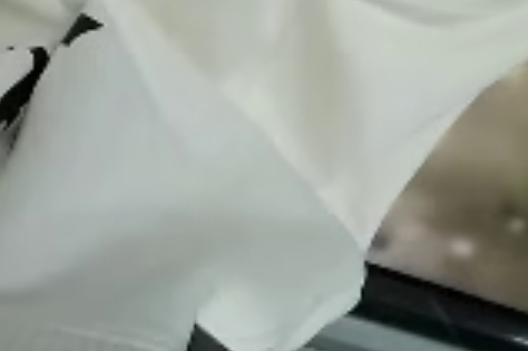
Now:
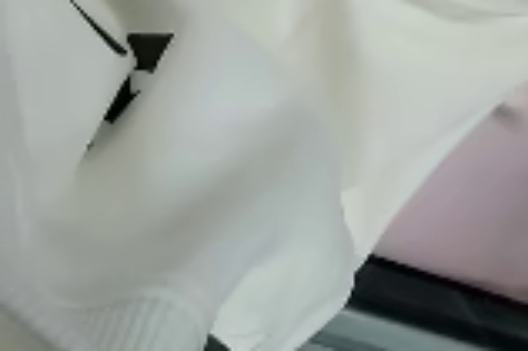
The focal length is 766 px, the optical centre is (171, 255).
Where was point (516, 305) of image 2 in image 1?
[493, 306]
